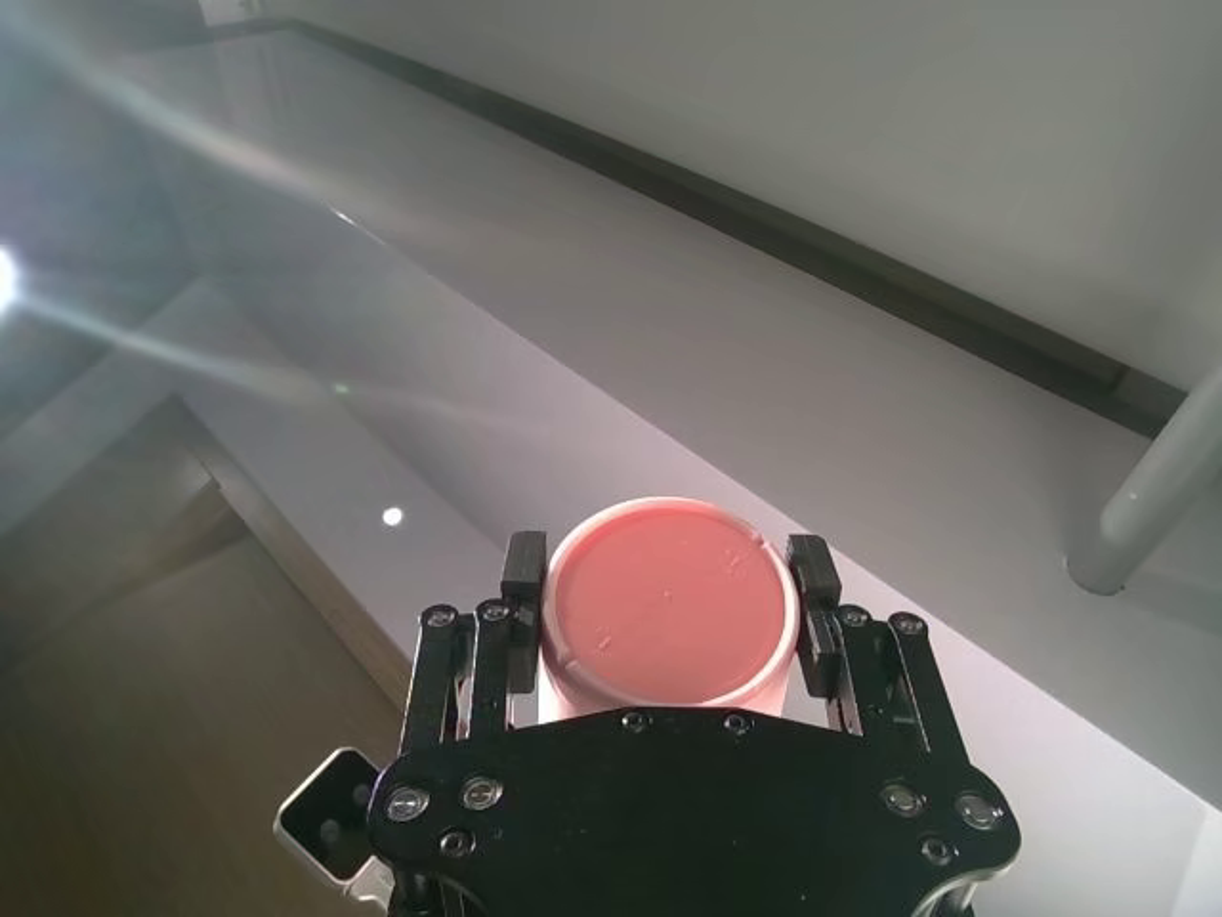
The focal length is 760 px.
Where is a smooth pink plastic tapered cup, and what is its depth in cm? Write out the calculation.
Position in the image: (669, 600)
Edge pixels: (543, 610), (797, 610)
Span in the image = 797 - 543 = 254 px
Actual span ≈ 5.3 cm
Depth = focal length · actual span / span in the image = 760 · 5.3 / 254 = 15.9 cm
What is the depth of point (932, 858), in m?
0.098
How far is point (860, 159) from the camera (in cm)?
86.0
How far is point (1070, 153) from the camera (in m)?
0.700
